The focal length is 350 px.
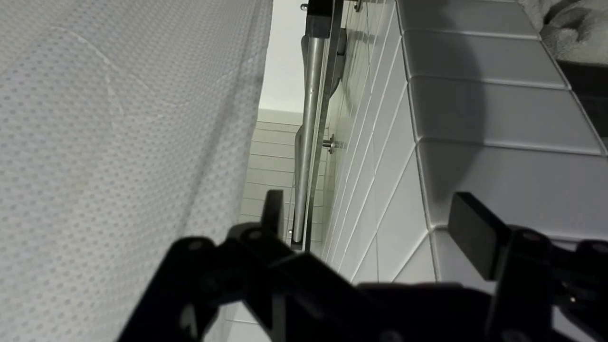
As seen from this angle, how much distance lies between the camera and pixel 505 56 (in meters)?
0.331

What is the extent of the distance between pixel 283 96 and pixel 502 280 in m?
1.640

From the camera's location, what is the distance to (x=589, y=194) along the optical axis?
0.766 ft

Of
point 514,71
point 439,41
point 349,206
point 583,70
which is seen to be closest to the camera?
point 514,71

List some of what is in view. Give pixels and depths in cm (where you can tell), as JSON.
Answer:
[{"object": "metal bar", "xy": [309, 118], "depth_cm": 67.8}, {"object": "patterned curtain", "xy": [118, 143]}]

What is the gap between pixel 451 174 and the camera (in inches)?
9.46

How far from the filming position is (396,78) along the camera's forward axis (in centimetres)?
35.8

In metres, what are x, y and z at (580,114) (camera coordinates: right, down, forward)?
(0.224, -0.046, 0.283)

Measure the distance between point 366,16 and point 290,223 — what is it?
0.783 m

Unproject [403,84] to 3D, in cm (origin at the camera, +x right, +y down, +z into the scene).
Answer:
(9.2, -8.1, 32.5)

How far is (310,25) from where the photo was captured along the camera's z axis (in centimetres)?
53.3

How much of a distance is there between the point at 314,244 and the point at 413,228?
105.9 cm

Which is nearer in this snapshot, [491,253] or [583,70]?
[491,253]

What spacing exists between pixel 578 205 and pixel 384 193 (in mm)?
159

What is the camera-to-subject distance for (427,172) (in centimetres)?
24.3

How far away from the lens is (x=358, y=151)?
0.597 metres

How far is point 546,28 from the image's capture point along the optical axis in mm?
441

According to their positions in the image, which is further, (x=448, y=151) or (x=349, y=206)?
(x=349, y=206)
